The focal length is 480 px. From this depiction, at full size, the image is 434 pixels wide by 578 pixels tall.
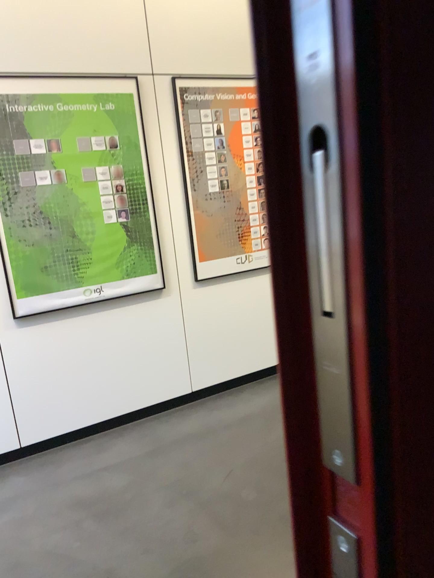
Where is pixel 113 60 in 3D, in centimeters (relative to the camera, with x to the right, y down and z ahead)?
(-60, -129, 279)

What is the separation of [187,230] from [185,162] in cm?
43

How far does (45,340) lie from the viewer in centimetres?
280

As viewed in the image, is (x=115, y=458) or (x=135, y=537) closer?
(x=135, y=537)

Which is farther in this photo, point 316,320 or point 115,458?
point 115,458

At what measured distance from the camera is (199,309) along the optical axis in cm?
329

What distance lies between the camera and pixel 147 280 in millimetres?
3037

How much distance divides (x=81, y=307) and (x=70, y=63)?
1.39 meters

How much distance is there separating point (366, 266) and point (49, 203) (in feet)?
8.71

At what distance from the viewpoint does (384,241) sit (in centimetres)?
26

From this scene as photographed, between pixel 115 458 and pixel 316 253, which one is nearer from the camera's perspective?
pixel 316 253

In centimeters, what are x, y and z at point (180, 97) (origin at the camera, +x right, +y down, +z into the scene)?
(-22, -116, 301)

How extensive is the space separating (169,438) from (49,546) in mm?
940

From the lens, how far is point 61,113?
8.77 ft

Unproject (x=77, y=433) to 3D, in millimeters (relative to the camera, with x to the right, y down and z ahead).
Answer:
(-864, 938, 2984)

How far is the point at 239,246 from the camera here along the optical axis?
3.37m

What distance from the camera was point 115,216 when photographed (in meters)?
2.89

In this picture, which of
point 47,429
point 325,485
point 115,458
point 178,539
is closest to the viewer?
point 325,485

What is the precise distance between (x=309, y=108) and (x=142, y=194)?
9.06 ft

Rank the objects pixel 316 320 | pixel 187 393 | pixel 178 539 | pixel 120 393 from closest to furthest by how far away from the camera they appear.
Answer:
pixel 316 320 < pixel 178 539 < pixel 120 393 < pixel 187 393

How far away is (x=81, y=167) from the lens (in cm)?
276

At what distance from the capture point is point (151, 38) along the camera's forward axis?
2.88m

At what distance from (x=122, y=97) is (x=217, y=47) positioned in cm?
74
